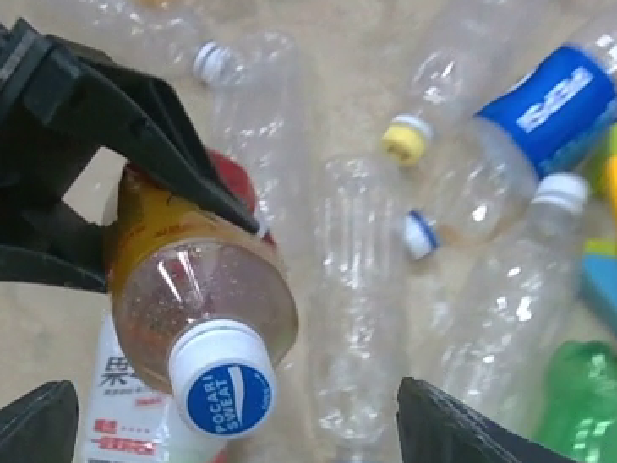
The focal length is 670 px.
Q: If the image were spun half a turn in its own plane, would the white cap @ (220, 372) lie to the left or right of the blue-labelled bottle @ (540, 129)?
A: Right.
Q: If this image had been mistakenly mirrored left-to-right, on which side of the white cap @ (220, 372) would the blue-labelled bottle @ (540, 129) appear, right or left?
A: Left.
